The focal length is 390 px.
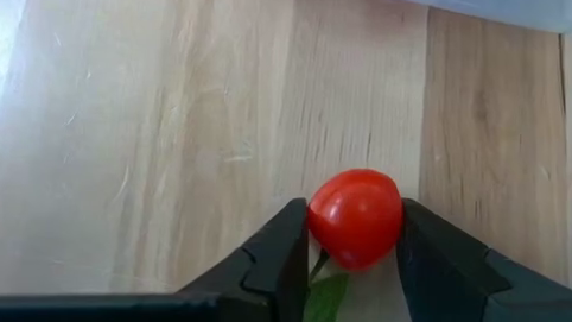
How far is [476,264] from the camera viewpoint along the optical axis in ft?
0.21

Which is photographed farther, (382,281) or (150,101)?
(150,101)

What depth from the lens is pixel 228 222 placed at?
11.9 centimetres

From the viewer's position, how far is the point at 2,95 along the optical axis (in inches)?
5.29

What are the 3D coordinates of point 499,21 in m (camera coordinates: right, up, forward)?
(0.070, 0.045, 0.118)

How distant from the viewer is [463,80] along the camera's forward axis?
11.6 cm

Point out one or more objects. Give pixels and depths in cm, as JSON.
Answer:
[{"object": "small red tomato", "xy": [355, 216], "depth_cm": 9.2}]

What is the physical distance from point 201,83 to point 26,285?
8.0 cm

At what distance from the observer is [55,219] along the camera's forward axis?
0.412 feet

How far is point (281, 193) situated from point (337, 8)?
2.49 inches

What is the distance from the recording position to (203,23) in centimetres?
13.0

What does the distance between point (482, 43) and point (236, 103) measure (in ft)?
0.27

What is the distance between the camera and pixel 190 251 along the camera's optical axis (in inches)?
4.69

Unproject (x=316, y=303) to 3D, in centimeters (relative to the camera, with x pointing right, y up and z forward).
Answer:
(0.8, -3.9, 10.5)

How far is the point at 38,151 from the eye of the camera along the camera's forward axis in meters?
0.13

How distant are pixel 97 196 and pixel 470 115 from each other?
11.9 cm
